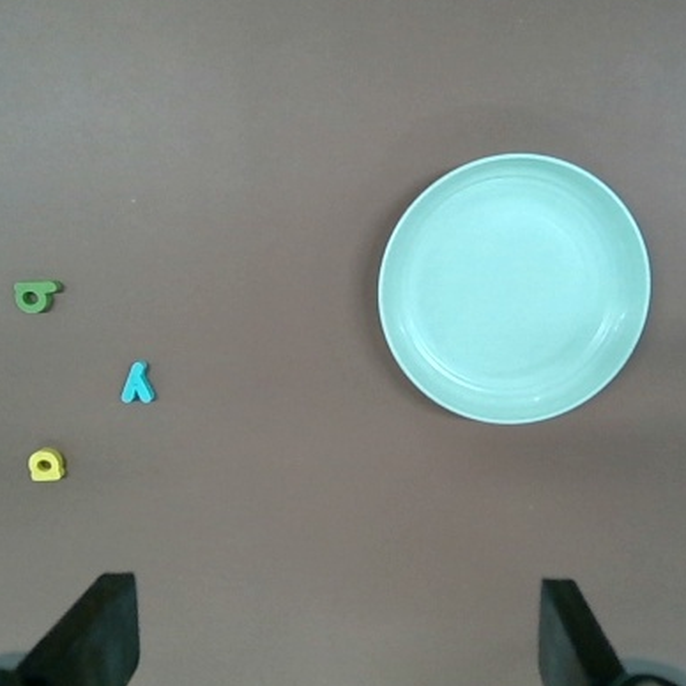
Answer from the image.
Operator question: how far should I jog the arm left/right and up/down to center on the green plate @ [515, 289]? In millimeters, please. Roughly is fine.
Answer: right 110 mm; up 60 mm
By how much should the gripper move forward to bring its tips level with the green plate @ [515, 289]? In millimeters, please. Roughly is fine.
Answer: ~366 mm
